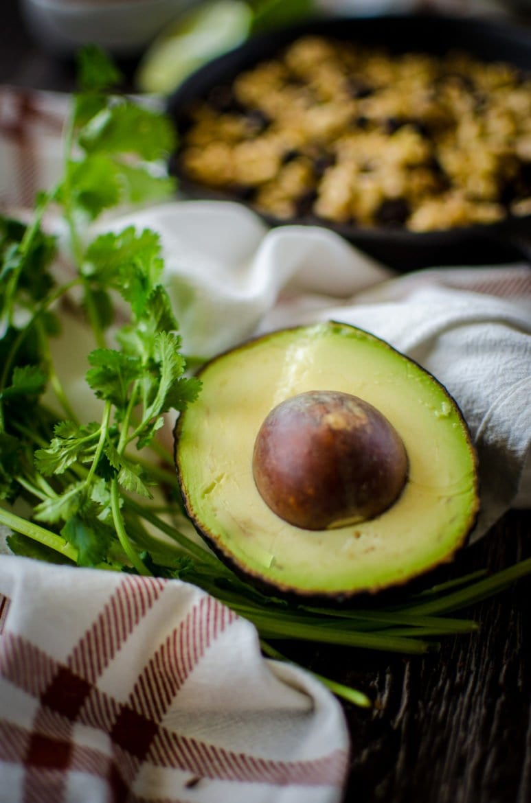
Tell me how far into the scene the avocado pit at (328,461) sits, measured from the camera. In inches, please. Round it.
12 inches

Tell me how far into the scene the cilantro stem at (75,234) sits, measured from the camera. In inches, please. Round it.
15 inches

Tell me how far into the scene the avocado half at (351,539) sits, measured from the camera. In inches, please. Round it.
12 inches

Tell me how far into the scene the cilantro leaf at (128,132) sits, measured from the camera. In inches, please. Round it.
16 inches

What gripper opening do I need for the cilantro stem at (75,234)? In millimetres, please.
3 millimetres

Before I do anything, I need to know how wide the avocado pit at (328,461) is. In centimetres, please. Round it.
4 centimetres

